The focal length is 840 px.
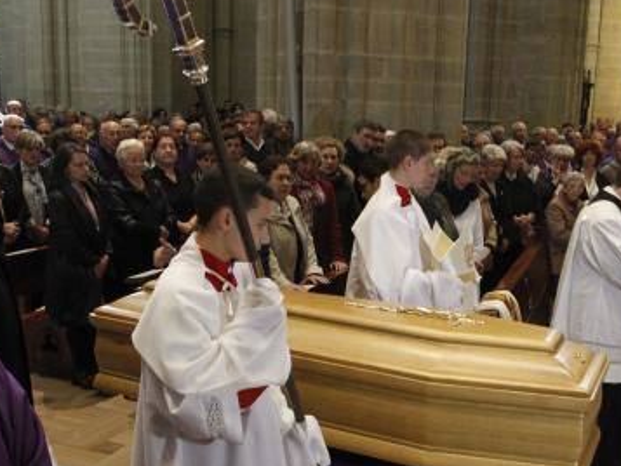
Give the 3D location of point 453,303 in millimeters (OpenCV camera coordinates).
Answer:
(660, 326, 3825)

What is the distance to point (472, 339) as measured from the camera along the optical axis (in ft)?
9.39

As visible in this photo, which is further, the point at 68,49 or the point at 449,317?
the point at 68,49

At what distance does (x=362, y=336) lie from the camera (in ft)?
9.89

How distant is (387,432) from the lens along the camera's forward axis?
2.83m

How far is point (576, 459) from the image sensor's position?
257 cm

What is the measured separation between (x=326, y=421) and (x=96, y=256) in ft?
10.4

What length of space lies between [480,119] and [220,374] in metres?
12.0

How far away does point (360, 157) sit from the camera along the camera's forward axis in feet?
23.4

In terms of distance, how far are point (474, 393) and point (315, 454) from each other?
1.78ft

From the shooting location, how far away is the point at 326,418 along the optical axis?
9.84ft

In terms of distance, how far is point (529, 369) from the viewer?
2677 millimetres

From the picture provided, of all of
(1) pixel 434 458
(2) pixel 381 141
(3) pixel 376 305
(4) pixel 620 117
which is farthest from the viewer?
(4) pixel 620 117

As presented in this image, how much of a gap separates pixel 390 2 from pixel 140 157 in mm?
2822

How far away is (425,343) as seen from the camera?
2.88 m

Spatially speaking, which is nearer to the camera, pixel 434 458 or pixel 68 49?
pixel 434 458

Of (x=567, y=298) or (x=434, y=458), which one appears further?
(x=567, y=298)

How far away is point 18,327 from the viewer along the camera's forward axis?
384cm

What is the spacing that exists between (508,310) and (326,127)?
432 centimetres

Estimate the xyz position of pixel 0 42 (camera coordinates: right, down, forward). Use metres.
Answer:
(-6.48, -3.98, 18.88)

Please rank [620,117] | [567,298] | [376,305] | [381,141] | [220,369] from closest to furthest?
1. [220,369]
2. [376,305]
3. [567,298]
4. [381,141]
5. [620,117]

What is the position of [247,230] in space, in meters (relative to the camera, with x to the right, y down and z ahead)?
(-0.17, 0.00, 2.31)

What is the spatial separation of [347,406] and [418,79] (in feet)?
17.7
